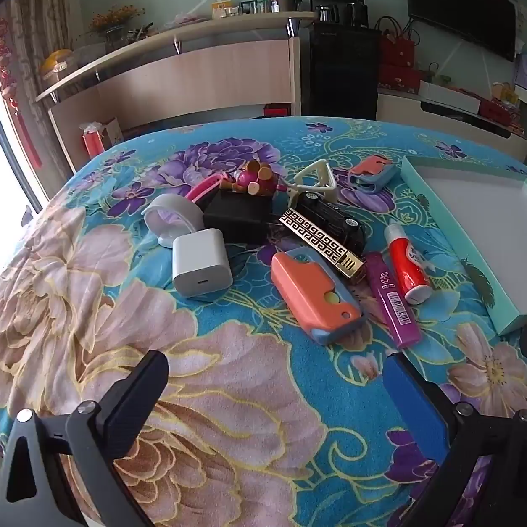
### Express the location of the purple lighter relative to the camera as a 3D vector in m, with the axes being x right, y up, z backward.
(0.085, -0.036, -0.149)

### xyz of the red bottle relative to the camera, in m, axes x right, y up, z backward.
(0.096, -0.001, -0.162)

